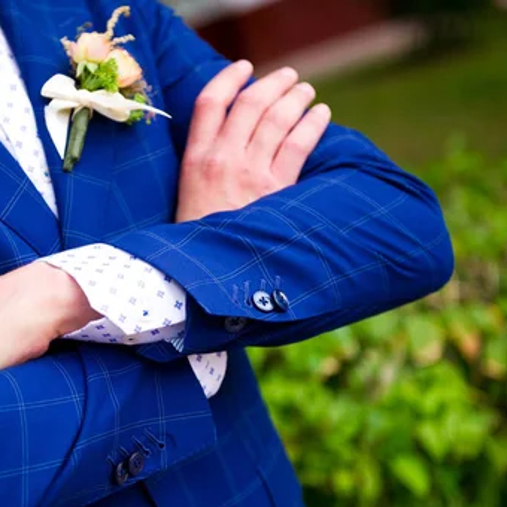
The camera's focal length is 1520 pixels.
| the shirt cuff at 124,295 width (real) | 7.2 centimeters |
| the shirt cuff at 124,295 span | 11.5 centimeters |
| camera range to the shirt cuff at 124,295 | 115.4 centimeters |
